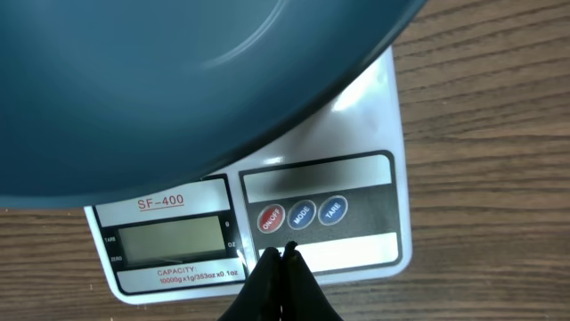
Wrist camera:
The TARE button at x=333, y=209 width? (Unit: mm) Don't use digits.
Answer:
Sixteen millimetres
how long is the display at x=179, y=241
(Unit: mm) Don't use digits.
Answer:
Fifty millimetres
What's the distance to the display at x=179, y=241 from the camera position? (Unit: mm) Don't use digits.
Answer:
One hundred thirty-nine millimetres
